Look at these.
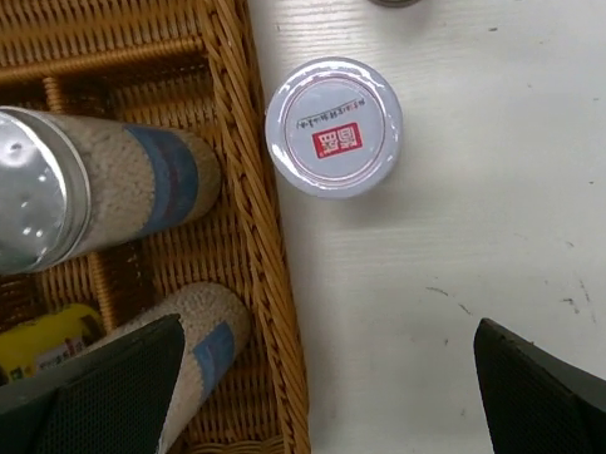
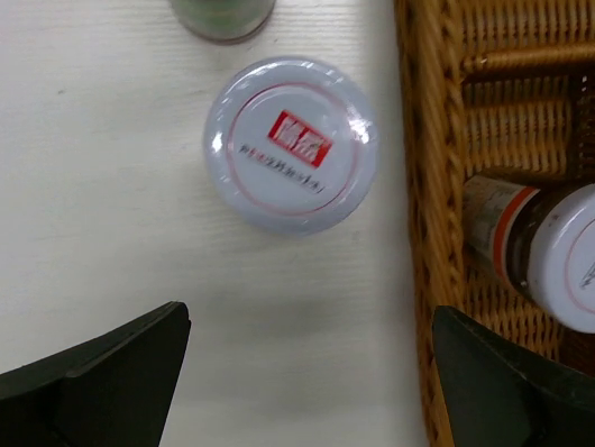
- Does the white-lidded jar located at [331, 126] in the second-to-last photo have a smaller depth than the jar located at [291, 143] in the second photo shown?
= No
